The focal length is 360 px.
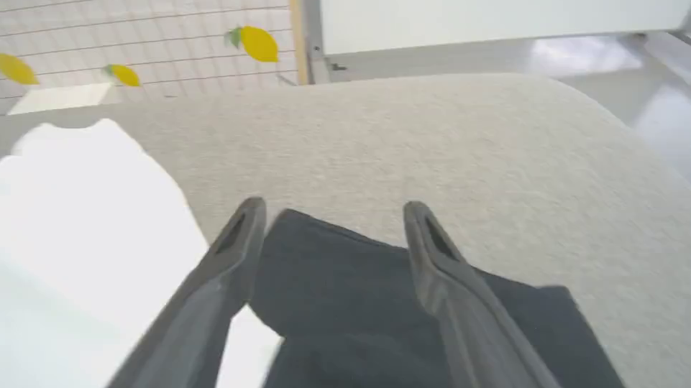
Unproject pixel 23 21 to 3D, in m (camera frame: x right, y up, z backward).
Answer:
(-0.701, 0.375, -0.684)

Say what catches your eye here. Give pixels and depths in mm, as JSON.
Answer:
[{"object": "black sleeve", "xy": [350, 294], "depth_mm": 204}]

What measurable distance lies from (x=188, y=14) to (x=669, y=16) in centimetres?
135.5

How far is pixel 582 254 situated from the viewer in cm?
21.9

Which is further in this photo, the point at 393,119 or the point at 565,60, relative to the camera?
the point at 565,60

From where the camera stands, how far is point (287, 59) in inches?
32.59

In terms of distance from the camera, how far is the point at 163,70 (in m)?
0.811

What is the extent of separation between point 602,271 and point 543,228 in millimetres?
37

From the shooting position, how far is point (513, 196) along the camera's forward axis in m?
0.250

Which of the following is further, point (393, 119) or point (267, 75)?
point (267, 75)

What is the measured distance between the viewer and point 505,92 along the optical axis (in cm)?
35.9

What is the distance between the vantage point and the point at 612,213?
24.3cm

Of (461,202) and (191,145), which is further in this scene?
(191,145)

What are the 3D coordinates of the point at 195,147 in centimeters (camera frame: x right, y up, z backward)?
(-12.7, 3.9, -29.0)

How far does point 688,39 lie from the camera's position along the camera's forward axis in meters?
1.032

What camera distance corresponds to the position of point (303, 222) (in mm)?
232

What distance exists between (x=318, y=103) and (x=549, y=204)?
0.696ft

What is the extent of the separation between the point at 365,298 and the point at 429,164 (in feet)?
0.395
